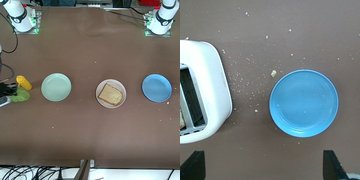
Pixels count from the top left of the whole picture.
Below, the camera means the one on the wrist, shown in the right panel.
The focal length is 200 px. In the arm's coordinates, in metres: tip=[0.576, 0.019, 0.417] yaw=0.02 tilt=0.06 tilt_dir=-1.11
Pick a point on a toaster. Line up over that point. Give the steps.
Toaster: at (208, 71)
Where the gripper would land: (270, 79)
Error right in the picture ≈ -0.130 m
Error up in the picture ≈ 0.043 m
Picture right, in the arm's axes = (cos(yaw), sin(yaw)) = (cos(0.02), sin(0.02)) = (1.000, 0.020)
Picture up, in the arm's axes = (-sin(yaw), cos(yaw)) = (-0.020, 1.000)
Move = error right · picture right + error up · picture up = -0.130 · (1.000, 0.020) + 0.043 · (-0.020, 1.000) = (-0.131, 0.040) m
Goal = tip + move = (0.576, 0.019) + (-0.131, 0.040) = (0.445, 0.059) m
Distance to move = √((-0.131)² + 0.040²) = 0.137 m
Lined up before the move (within 0.02 m)? 0.137 ≥ 0.02, so no
